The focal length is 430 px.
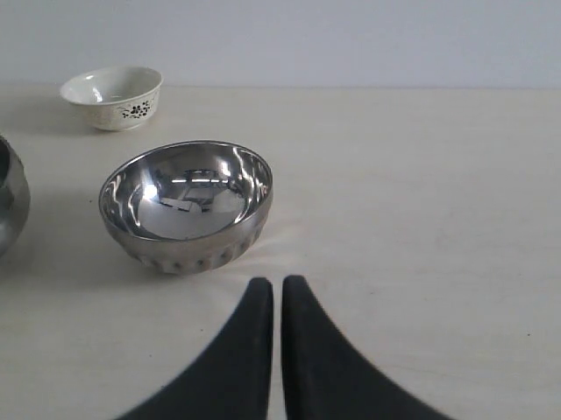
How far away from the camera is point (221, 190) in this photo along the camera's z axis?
412 mm

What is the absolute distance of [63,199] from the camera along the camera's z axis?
17.64 inches

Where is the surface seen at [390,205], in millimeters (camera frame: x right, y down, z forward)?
(111, 13, 432)

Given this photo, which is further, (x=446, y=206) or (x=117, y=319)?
(x=446, y=206)

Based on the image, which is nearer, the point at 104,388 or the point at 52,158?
the point at 104,388

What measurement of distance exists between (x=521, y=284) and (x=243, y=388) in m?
0.345

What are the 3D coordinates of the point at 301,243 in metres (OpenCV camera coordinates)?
(0.020, 0.046, 0.388)

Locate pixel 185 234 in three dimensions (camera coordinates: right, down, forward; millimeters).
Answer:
(-85, 39, 390)

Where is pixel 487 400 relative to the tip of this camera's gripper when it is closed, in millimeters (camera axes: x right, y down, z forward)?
(130, 97, 150)

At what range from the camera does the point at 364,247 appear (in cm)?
38.3

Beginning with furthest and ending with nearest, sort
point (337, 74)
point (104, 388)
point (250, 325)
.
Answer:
1. point (337, 74)
2. point (104, 388)
3. point (250, 325)

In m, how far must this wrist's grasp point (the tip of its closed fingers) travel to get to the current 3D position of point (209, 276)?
0.247

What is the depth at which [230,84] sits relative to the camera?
0.689 m

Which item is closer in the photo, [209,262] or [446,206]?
[209,262]

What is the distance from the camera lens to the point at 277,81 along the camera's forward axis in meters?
0.680

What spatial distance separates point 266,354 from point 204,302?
266mm

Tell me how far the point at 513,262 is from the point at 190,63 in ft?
1.710

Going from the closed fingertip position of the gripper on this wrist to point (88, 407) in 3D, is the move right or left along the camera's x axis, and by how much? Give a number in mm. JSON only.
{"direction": "left", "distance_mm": 118}

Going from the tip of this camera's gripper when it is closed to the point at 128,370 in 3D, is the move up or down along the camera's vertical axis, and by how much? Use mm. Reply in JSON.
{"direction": "down", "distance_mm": 87}

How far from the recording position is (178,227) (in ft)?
1.319

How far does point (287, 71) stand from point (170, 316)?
45.4 centimetres

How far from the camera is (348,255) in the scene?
37.4 cm

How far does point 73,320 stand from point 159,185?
0.133m

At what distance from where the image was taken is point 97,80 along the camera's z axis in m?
0.599

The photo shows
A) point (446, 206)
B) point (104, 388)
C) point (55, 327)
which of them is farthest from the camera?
point (446, 206)

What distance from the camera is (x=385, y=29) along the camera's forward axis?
621mm

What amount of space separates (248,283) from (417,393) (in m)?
0.145
